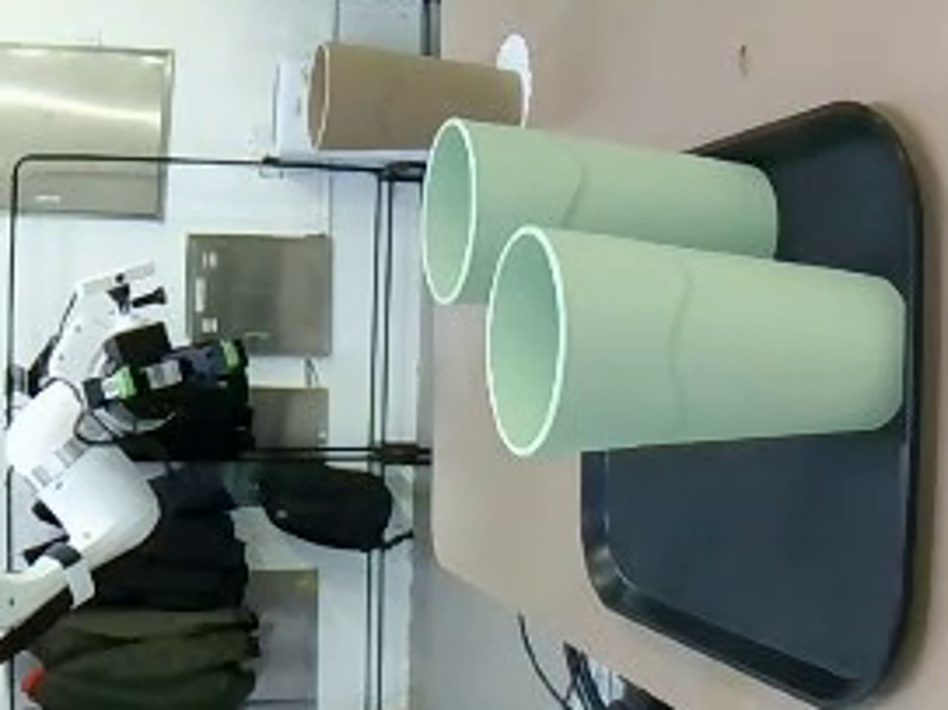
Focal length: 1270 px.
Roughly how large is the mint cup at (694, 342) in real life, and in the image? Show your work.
True size ≈ 17.0 cm
Opposite edges: (487, 342), (904, 342)
Size in pixels = 904 - 487 = 417 px
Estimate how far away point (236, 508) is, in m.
4.334
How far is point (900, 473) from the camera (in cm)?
48.7
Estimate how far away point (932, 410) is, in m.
0.483
